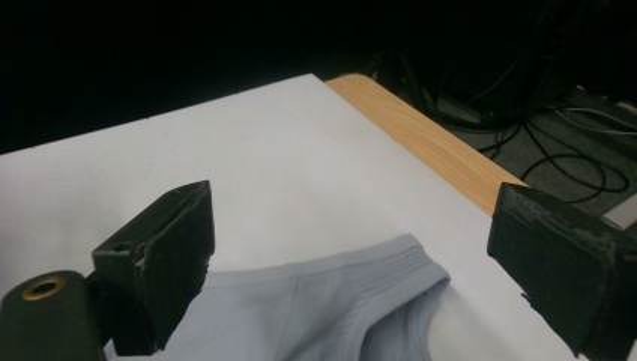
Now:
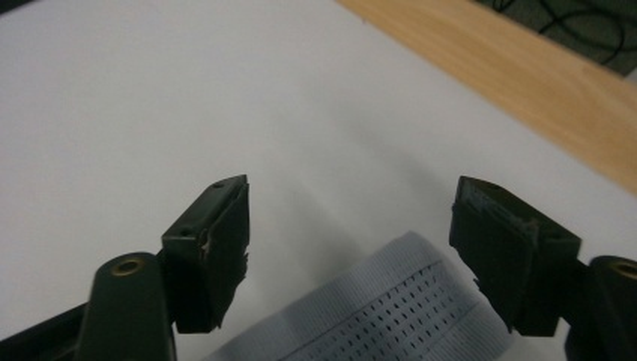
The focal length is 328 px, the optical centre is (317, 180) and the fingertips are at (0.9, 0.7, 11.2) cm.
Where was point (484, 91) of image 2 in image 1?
[459, 188]
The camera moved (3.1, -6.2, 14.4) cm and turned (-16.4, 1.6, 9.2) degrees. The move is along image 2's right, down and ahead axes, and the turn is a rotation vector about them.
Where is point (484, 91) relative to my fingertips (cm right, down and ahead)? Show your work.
In image 1: (459, 188)
Lens distortion: small
Without the rotation = (459, 188) rotated by (16.4, -1.6, -9.2) degrees = (446, 70)
Disparity in x = 446 − 484 = -38 px
Pixels from centre = 446 − 317 = 129 px
Depth = (focal length × move right − pixels from centre × move ahead) ÷ disparity = (328 × 3.1 − 129 × 14.4) ÷ (-38) = (1016.8 − 1857.6) ÷ (-38) = -840.8 ÷ (-38) = 22.1 cm
Right of the camera = (x − centre x) × depth ÷ focal length = (484 − 317) × 22.1 ÷ 328 = 11.3 cm
Down from the camera = (y − centre y) × depth ÷ focal length = (91 − 180) × 22.1 ÷ 328 = -6.0 cm
From the fingertips = (right, down, depth) − fingertips = (11.3, -6.0, 22.1) − (0.9, 0.7, 11.2) = (10.4, -6.7, 10.9) cm
Between the fingers? no
